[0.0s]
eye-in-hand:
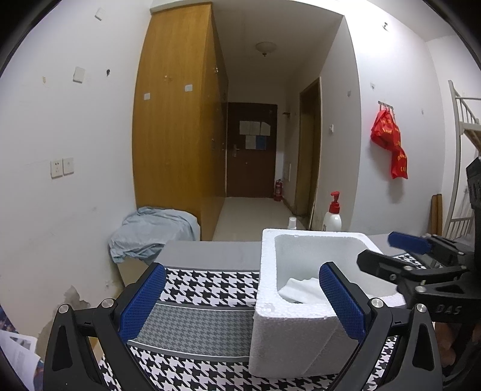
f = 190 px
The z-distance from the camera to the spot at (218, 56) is 1.7 m.
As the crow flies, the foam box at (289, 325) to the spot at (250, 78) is 4.1 m.
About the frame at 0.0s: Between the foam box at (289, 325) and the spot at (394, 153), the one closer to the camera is the foam box at (289, 325).
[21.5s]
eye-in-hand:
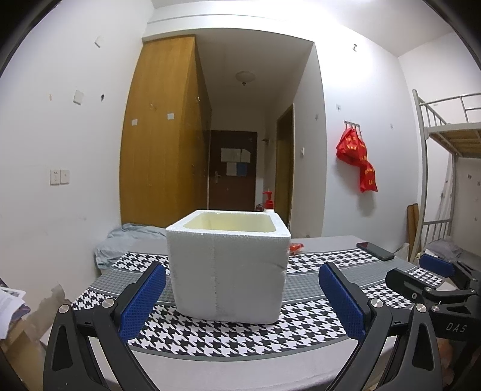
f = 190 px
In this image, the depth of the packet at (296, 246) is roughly 0.6 m.
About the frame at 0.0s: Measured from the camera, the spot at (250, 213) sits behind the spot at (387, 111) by 2.0 m.
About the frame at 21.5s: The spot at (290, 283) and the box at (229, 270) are 0.2 m apart.
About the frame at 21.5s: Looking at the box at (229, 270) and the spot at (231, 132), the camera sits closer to the box at (229, 270).
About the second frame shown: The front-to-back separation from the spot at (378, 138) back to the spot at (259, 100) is 1.7 m.
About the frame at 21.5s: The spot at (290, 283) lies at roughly 0.4 m from the camera.
